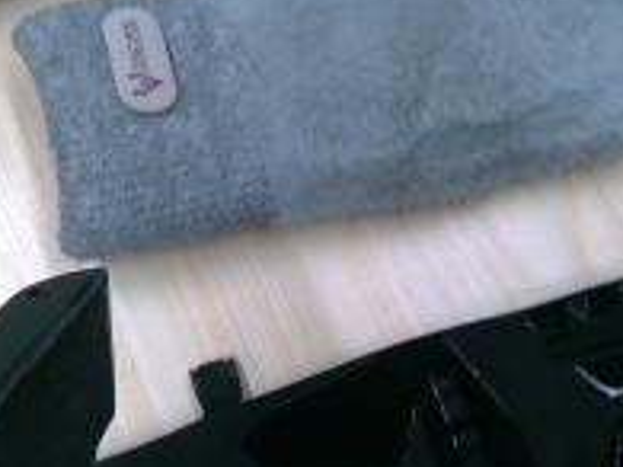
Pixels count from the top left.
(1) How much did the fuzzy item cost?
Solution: The photo can't tell.
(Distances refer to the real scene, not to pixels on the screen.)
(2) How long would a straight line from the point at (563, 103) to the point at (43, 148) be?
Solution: 16.2 centimeters
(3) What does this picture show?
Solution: A fuzzy grey knitted item with a small tag lies on a light wood-grain surface, with black gripper parts in the foreground.
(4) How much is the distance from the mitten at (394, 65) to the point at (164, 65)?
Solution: 6.5 centimeters
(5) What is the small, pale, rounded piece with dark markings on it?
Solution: A label or tag.
